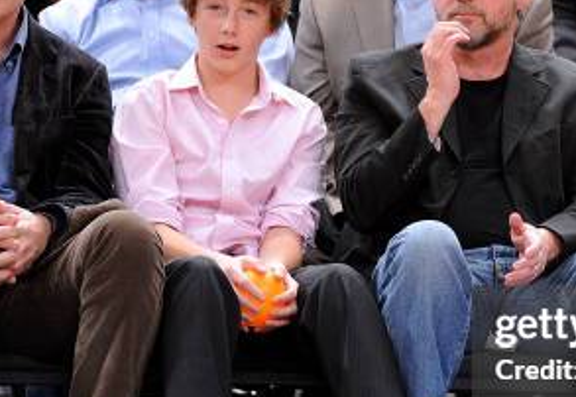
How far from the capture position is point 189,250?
960cm

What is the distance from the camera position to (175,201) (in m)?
9.91

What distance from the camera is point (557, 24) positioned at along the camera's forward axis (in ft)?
38.9

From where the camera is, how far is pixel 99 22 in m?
11.5

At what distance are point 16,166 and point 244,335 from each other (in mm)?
711

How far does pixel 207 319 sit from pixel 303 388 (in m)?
0.60

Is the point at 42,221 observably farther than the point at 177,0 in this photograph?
No

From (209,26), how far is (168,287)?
1.06 m

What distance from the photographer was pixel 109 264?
9.04 m

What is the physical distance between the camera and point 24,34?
9.81 meters

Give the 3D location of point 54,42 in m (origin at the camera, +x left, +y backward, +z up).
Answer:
(0.57, -9.86, 0.38)

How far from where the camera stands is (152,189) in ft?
32.4

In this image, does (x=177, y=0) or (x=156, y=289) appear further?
(x=177, y=0)

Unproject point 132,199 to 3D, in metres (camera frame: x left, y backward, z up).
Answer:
(0.38, -9.90, 0.00)

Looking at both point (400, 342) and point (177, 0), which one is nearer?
point (400, 342)

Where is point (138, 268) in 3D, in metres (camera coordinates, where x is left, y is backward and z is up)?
(0.33, -9.03, -0.15)

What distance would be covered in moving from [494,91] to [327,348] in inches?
42.6

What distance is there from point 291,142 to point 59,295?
107 cm

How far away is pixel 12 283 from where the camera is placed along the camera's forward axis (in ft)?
30.6

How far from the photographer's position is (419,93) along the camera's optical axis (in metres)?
9.97

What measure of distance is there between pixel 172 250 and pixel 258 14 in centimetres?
74
